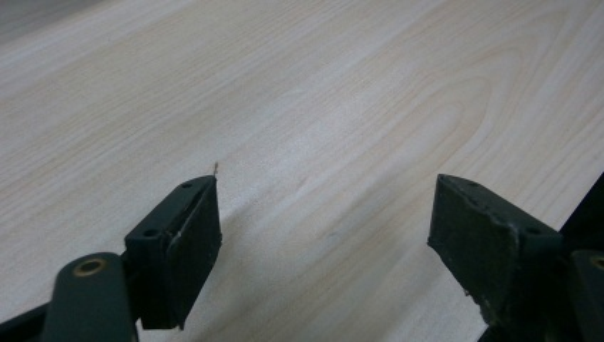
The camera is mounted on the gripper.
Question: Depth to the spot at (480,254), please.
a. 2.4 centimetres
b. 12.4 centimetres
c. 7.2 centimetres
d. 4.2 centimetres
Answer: c

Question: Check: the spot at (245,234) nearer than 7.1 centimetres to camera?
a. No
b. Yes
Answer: a

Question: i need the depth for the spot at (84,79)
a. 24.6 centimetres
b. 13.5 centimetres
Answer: b

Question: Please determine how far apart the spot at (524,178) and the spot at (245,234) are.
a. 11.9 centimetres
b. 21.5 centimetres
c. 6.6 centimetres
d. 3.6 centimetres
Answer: a

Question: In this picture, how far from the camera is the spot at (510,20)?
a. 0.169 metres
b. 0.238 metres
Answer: a

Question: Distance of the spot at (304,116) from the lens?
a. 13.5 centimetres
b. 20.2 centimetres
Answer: a

